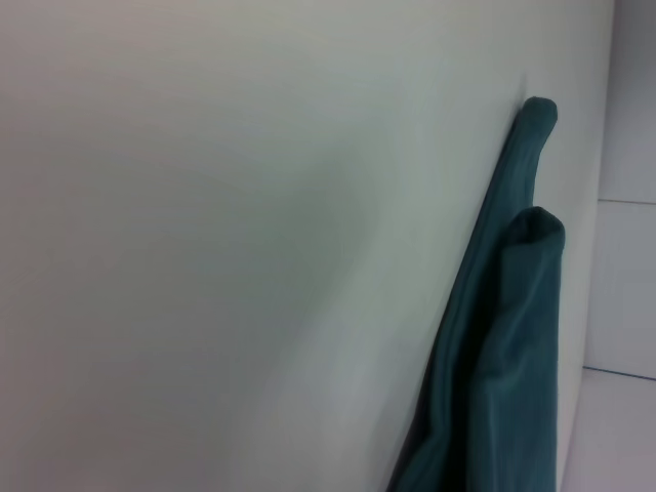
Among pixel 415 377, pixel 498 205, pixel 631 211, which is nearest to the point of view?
pixel 415 377

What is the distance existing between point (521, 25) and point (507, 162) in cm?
6.3

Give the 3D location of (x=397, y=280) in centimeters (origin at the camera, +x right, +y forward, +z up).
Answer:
(2.2, 17.6, -0.9)

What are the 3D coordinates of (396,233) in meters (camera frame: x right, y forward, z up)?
(0.021, 0.171, 0.005)

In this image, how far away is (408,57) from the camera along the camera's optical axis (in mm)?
162

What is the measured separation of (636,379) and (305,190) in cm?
118.6

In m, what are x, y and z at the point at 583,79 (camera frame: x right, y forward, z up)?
(0.237, 0.568, 0.154)

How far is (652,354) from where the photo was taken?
3.599 feet

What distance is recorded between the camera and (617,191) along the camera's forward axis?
3.115 ft

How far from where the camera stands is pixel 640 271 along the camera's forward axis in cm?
101.1

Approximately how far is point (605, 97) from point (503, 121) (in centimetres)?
65.6

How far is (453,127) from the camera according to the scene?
20.7cm

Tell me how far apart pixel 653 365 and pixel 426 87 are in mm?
1112

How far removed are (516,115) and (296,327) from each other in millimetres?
219

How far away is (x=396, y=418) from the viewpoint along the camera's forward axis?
189 mm

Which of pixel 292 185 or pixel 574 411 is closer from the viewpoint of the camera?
pixel 292 185

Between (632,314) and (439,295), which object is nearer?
(439,295)

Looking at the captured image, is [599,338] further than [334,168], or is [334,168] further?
[599,338]

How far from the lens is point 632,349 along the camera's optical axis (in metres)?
1.108

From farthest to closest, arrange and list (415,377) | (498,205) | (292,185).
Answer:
(498,205) > (415,377) > (292,185)

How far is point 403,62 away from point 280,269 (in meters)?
0.072

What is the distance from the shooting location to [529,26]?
30.5 centimetres

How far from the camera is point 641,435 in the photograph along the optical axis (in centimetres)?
105.0
